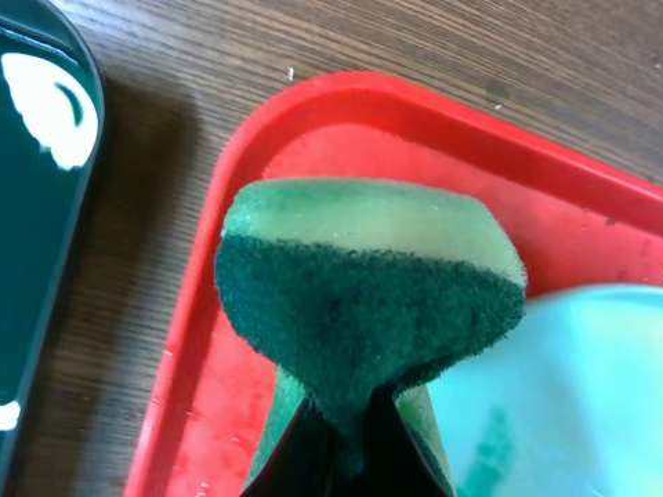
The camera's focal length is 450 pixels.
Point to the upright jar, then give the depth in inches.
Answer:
I can't tell, because I don't see any upright jar.
